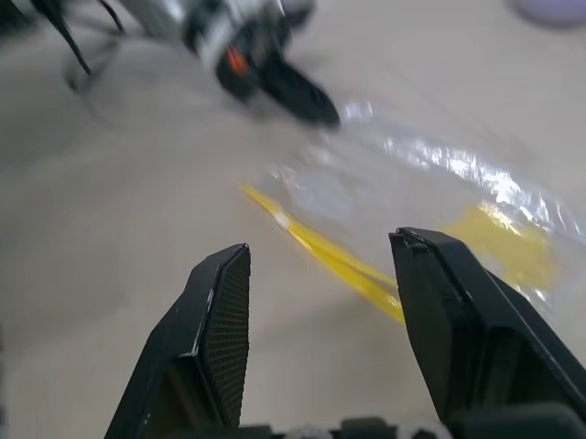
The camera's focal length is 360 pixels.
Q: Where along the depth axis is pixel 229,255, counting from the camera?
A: Approx. 3.4 inches.
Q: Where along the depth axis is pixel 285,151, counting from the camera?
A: Approx. 11.7 inches.
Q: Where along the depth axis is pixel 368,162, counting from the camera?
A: Approx. 11.4 inches.
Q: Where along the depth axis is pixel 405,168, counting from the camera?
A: Approx. 11.2 inches.
